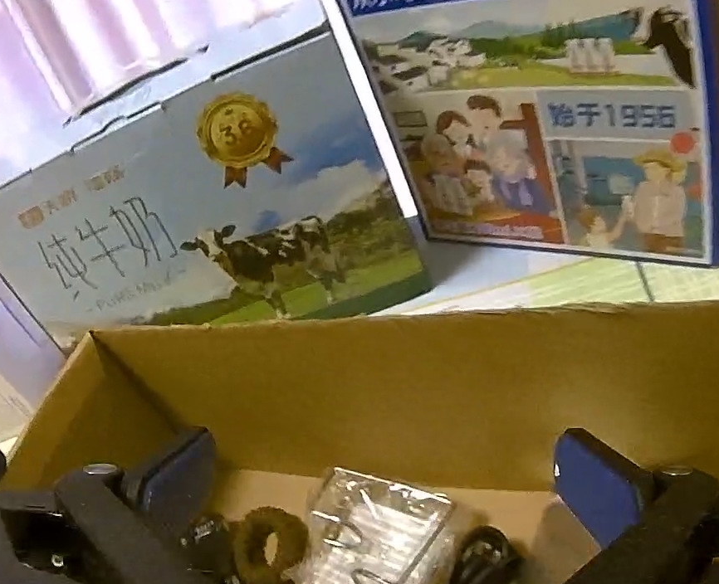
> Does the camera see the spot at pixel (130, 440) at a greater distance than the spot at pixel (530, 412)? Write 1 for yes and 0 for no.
1
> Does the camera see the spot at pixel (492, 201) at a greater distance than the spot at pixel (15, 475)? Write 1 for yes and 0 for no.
1
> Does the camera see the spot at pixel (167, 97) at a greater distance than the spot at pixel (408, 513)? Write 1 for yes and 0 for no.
1
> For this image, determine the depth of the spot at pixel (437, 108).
384 mm.
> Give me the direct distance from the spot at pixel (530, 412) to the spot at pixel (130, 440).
216 mm.
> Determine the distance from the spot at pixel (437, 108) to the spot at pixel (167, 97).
168 mm.
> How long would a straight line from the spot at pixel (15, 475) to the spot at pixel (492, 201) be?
336 mm.
